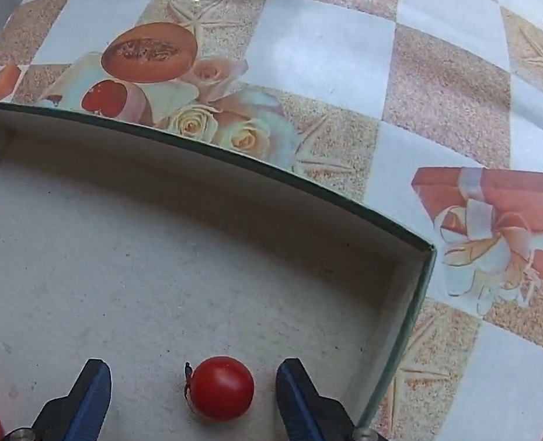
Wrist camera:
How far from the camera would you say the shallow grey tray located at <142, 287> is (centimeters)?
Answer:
approx. 13cm
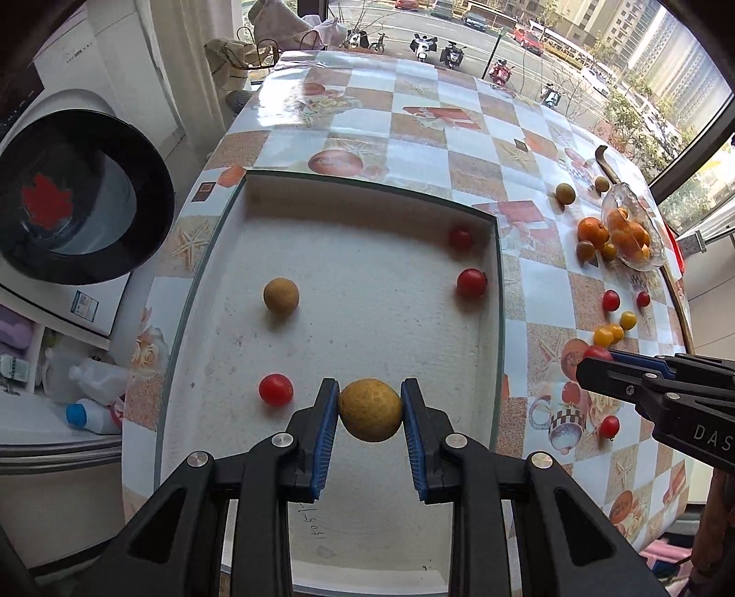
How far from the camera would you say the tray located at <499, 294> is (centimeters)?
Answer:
approx. 18cm
